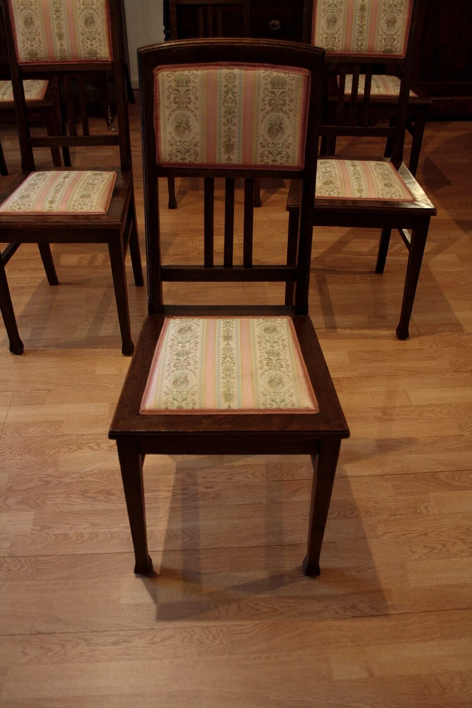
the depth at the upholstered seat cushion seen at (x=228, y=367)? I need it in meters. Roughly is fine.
2.0 meters.
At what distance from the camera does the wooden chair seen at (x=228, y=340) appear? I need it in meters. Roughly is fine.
2.1 meters.
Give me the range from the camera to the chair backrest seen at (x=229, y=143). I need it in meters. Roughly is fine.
2.0 meters.
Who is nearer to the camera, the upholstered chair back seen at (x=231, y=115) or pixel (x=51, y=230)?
The upholstered chair back seen at (x=231, y=115).
